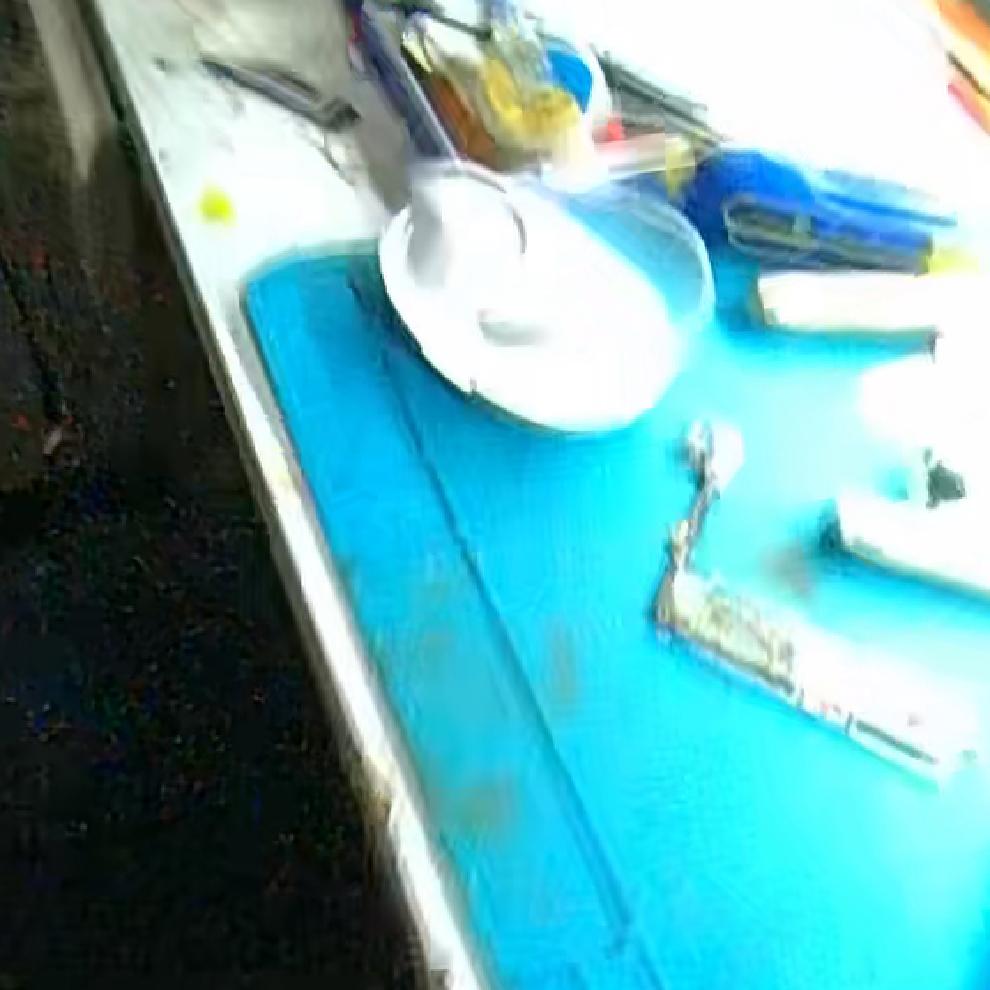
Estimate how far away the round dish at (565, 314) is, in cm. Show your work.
Endpoints: (384, 295), (713, 295)
Actual size: about 9.6 cm
Size in the image = 713 - 384 = 329 px
Focal length: about 1220 px
Depth = focal length * actual size / size in the image = 1220 * 9.6 / 329 = 35.6 cm
